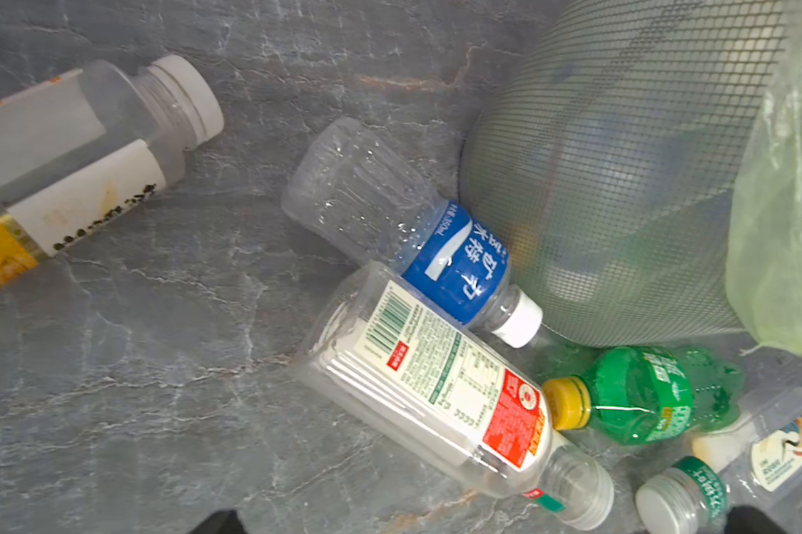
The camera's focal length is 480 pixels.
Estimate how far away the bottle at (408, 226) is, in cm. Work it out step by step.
Real size ≈ 16.3 cm
Edge pixels: (305, 156), (541, 317)
Apparent size = √((541 − 305)² + (317 − 156)²) = 286 px
Distance from the camera = focal length × real size ÷ apparent size = 480 × 16.3 ÷ 286 = 27.4 cm
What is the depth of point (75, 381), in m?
0.222
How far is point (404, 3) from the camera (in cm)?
36.8
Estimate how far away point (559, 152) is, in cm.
25.1
